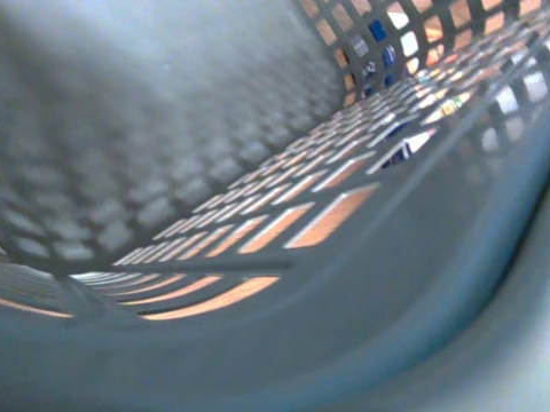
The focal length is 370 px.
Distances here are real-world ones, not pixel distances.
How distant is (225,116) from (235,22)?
102 mm

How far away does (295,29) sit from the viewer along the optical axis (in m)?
0.389

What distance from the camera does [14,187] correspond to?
233 millimetres

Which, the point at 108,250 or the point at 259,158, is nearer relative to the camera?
the point at 108,250

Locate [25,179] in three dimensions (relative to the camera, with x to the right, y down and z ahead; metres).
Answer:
(-0.168, -0.018, 0.237)

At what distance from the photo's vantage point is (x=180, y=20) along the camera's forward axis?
32.0cm

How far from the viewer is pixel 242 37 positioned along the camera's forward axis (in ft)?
1.153

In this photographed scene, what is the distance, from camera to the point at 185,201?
29.3 cm

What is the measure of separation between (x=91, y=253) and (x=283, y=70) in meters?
0.247

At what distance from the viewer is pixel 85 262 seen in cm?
25.1

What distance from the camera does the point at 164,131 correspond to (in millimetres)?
291

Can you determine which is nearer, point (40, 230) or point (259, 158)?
point (40, 230)

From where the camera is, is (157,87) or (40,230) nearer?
(40,230)

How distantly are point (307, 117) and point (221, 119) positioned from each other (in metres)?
0.097

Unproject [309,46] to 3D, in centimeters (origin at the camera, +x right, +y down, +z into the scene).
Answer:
(3.6, -16.7, 39.3)

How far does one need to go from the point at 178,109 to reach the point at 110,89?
0.054 meters

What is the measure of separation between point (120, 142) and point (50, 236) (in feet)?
0.273

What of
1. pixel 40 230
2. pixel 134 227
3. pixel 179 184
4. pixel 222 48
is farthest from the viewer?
pixel 222 48

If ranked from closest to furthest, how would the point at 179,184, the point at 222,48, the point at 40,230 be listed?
the point at 40,230, the point at 179,184, the point at 222,48

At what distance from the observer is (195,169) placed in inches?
11.87

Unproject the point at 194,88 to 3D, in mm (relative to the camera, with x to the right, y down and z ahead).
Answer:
(-69, -100, 313)

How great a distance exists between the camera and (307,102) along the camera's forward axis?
1.249ft

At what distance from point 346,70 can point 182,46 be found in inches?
7.21
